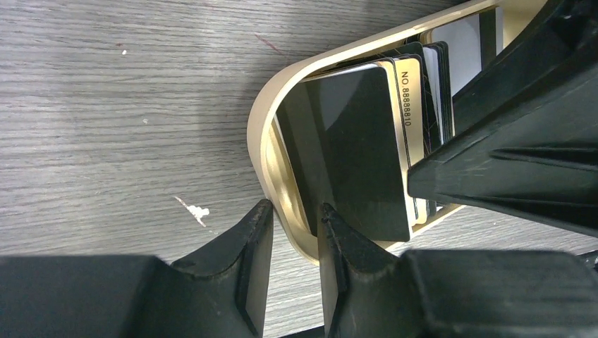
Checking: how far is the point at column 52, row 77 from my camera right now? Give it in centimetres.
About 12 cm.

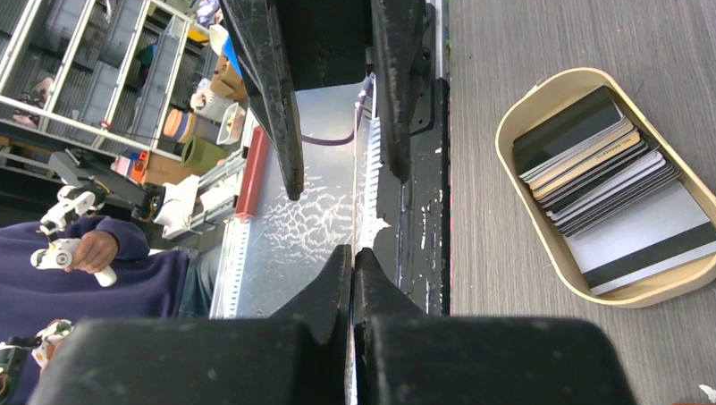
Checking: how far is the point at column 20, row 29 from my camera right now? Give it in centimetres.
About 304 cm.

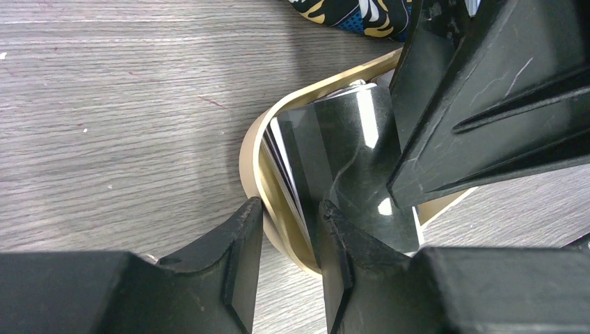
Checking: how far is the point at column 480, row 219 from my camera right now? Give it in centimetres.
About 26 cm.

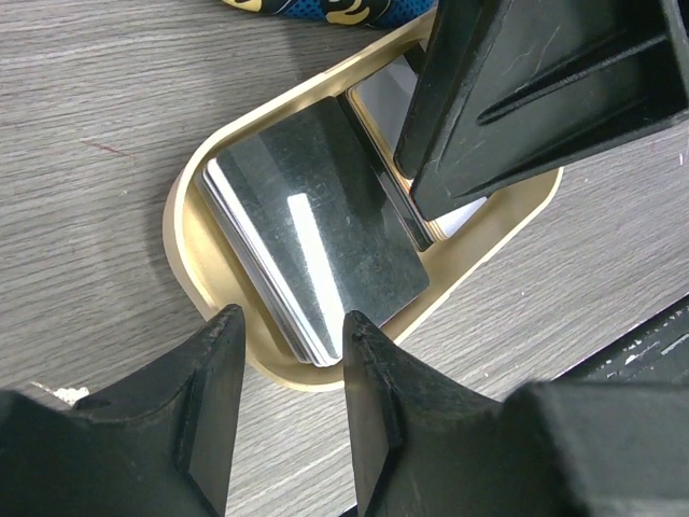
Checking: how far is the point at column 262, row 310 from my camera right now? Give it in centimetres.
About 17 cm.

